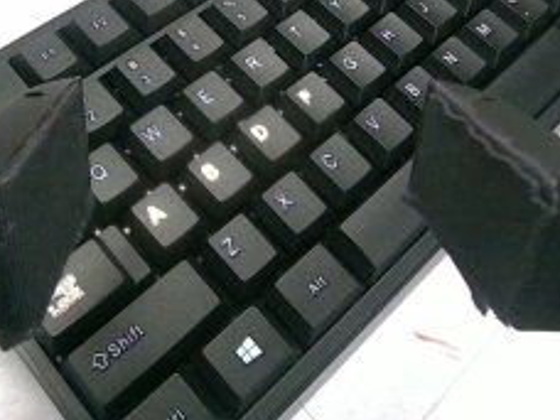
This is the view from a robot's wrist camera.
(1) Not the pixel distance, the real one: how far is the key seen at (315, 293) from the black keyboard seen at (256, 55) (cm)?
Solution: 7 cm
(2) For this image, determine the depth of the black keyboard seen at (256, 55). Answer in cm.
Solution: 16 cm
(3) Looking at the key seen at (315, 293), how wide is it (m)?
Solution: 0.02 m
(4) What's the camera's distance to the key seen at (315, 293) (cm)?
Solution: 13 cm
